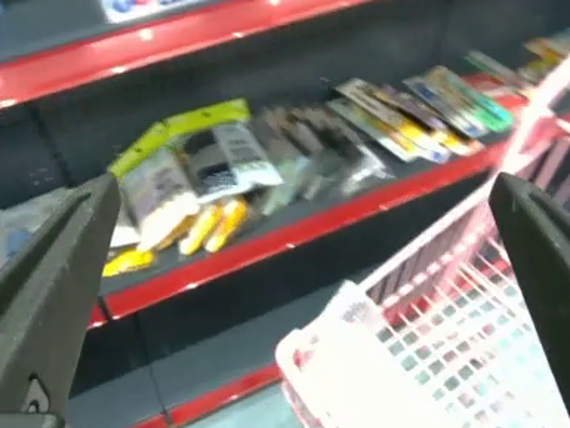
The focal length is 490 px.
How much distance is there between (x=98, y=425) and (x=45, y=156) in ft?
1.888

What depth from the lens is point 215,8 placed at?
0.522m

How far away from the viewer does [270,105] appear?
1.022 meters

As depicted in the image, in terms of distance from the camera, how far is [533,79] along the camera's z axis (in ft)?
3.500

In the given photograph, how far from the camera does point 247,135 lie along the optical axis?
0.877 meters

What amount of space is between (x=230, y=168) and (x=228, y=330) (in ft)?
1.565

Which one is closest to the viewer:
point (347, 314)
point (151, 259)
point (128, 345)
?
point (347, 314)

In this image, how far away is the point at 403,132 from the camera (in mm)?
962

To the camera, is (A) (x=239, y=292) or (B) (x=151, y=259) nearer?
(B) (x=151, y=259)

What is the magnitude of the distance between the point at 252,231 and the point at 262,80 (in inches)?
13.49

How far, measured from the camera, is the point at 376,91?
104.2cm

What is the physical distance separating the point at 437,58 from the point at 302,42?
363 millimetres

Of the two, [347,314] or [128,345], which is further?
[128,345]

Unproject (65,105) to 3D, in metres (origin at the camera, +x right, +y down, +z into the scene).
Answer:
(-0.391, -0.192, 0.841)

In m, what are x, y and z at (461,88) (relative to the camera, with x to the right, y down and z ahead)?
(0.375, -0.271, 1.058)

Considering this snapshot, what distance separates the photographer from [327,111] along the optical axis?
101.0 cm

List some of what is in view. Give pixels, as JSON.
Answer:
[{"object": "cart", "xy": [489, 341]}]

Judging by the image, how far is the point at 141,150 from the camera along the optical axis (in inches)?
36.30
